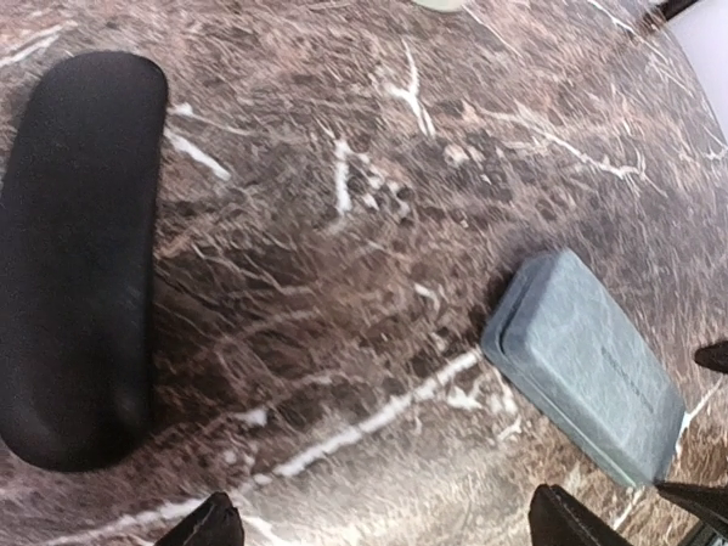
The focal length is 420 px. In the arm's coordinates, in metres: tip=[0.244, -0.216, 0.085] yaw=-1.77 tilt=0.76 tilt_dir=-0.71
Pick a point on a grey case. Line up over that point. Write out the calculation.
Grey case: at (560, 337)
Where the gripper would land: (310, 464)
Error right in the picture: about 0.106 m
Error up in the picture: about 0.051 m
Picture right, in the arm's axes = (cos(yaw), sin(yaw)) = (cos(-1.77), sin(-1.77)) = (-0.198, -0.980)
Picture up, in the arm's axes = (-sin(yaw), cos(yaw)) = (0.980, -0.198)
Move = error right * picture right + error up * picture up = 0.106 * (-0.198, -0.980) + 0.051 * (0.980, -0.198) = (0.029, -0.114) m
Target = tip + move = (0.244, -0.216) + (0.029, -0.114) = (0.273, -0.330) m
Distance to move = sqrt(0.029^2 + (-0.114)^2) = 0.118 m
Lined up before the move (within 0.02 m)? 0.118 >= 0.02, so no
